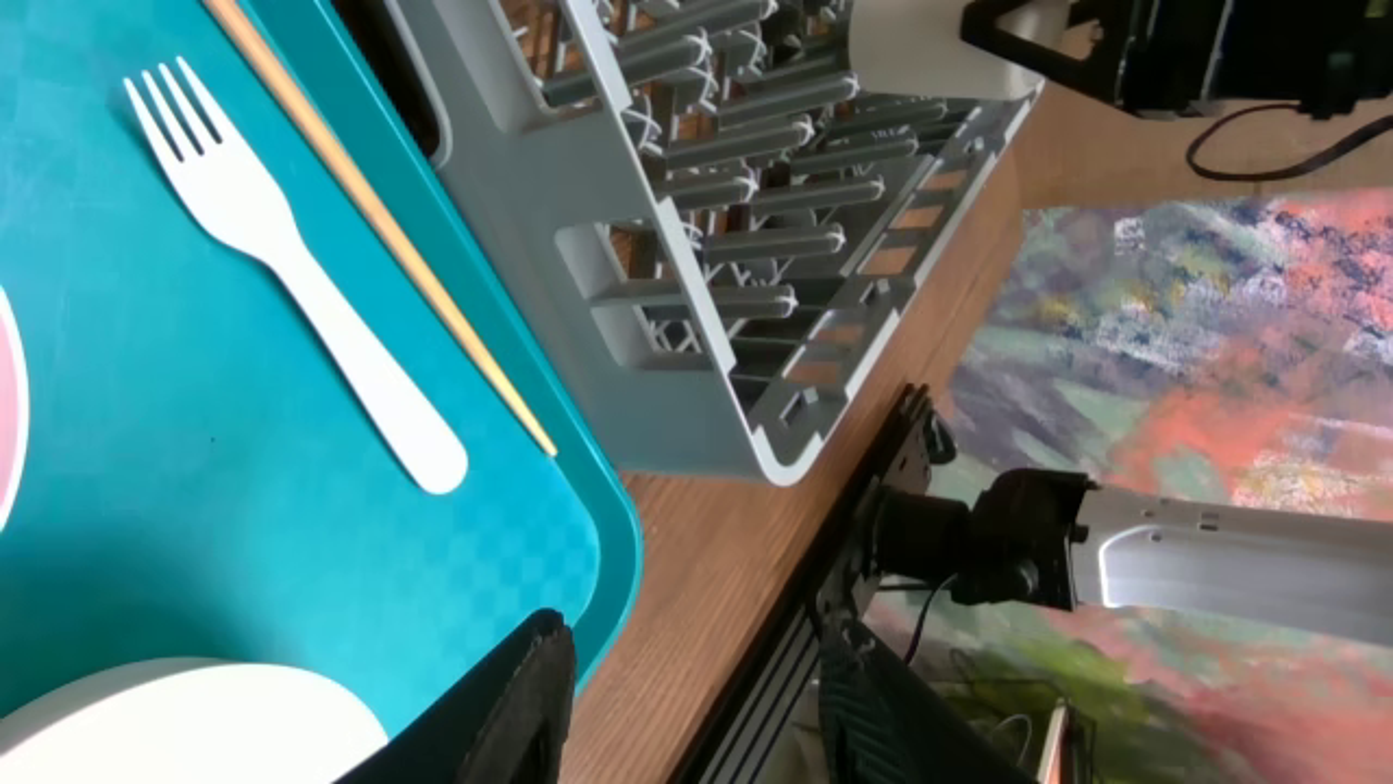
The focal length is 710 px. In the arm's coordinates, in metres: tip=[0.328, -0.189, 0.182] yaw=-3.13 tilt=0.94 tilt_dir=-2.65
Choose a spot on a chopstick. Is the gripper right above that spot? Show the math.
Chopstick: pixel (442, 308)
Going straight down, the gripper lands at: (216, 469)
Gap right in the image: about 0.076 m
Gap up in the image: about 0.053 m
Image right, in the arm's axes = (cos(yaw), sin(yaw)) = (cos(-3.13), sin(-3.13)) = (-1.000, -0.012)
Image up, in the arm's axes = (-sin(yaw), cos(yaw)) = (0.012, -1.000)
Move = gap right * image right + gap up * image up = 0.076 * (-1.000, -0.012) + 0.053 * (0.012, -1.000) = (-0.075, -0.054) m
Target = tip + move = (0.328, -0.189) + (-0.075, -0.054) = (0.253, -0.243) m
Distance to move = sqrt((-0.075)^2 + (-0.054)^2) = 0.092 m
Lined up (within 0.02 m)? 0.092 >= 0.02, so no
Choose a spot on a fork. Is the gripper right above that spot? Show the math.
Fork: pixel (220, 177)
Going straight down, the gripper lands at: (216, 469)
Gap right in the image: about 0.002 m
Gap up in the image: about 0.088 m
Image right, in the arm's axes = (cos(yaw), sin(yaw)) = (cos(-3.13), sin(-3.13)) = (-1.000, -0.012)
Image up, in the arm's axes = (-sin(yaw), cos(yaw)) = (0.012, -1.000)
Move = gap right * image right + gap up * image up = 0.002 * (-1.000, -0.012) + 0.088 * (0.012, -1.000) = (-0.001, -0.088) m
Target = tip + move = (0.328, -0.189) + (-0.001, -0.088) = (0.327, -0.277) m
Distance to move = sqrt((-0.001)^2 + (-0.088)^2) = 0.088 m
Lined up (within 0.02 m)? 0.088 >= 0.02, so no
